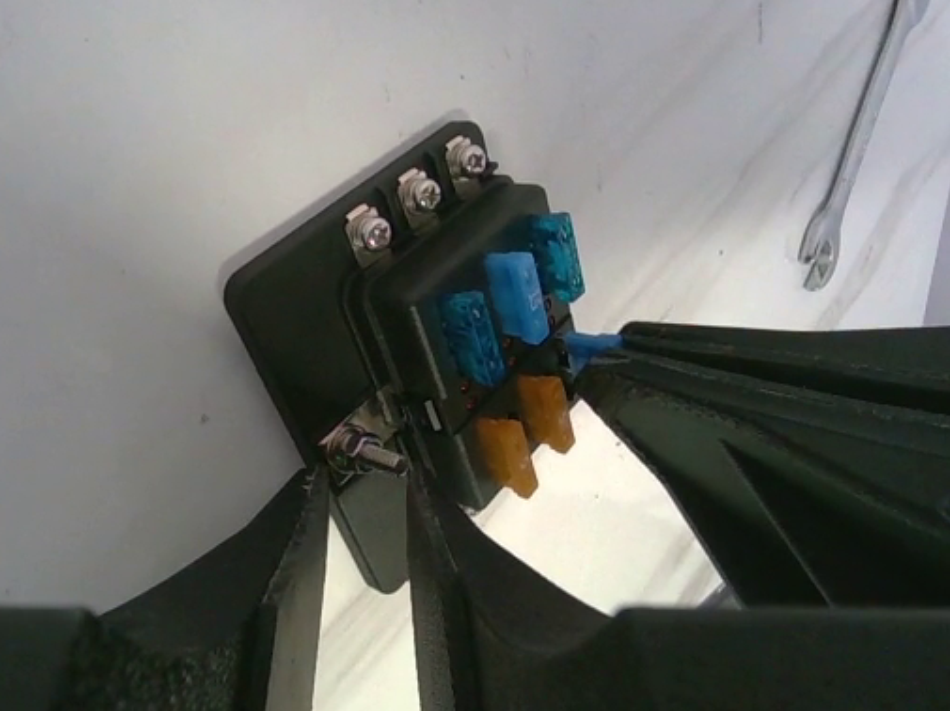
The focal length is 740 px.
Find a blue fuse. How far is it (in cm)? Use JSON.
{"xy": [514, 288], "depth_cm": 13.5}
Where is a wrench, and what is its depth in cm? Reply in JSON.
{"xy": [821, 243], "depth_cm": 32.3}
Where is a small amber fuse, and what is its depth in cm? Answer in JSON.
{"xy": [503, 435], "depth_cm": 14.3}
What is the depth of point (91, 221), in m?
0.11
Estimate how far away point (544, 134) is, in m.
0.18
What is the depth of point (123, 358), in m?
0.12
